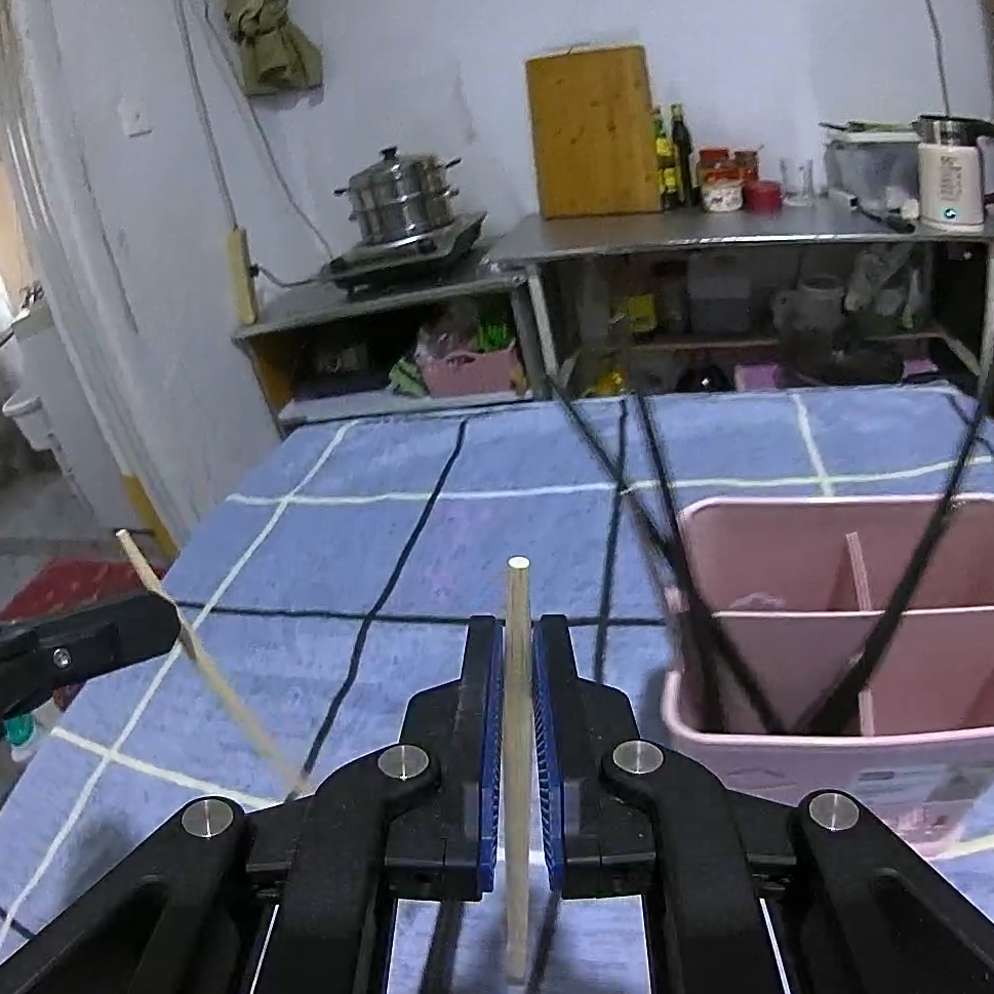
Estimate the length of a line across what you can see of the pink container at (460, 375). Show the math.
Physical span ~ 21.4 cm
Edges: (424, 379), (518, 366)
Span in the image = sqrt((518 - 424)**2 + (379 - 366)**2) = 95 px
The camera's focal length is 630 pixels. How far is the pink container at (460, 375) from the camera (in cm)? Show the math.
Depth = focal length * physical span / span in the image = 630 * 21.4 / 95 = 141.9 cm
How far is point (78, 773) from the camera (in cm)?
33.9
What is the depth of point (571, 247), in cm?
119.8
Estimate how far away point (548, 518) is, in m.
0.491
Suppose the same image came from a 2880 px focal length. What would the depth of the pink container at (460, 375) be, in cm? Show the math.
Depth = focal length * physical span / span in the image = 2880 * 21.4 / 95 = 648.8 cm
